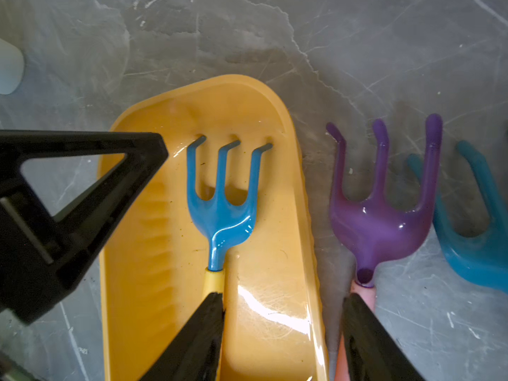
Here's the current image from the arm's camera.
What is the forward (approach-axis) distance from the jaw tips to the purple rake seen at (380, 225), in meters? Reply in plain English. Looks like 0.072 metres.
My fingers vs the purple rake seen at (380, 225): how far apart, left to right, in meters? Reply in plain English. Something like 0.071 metres to the right.
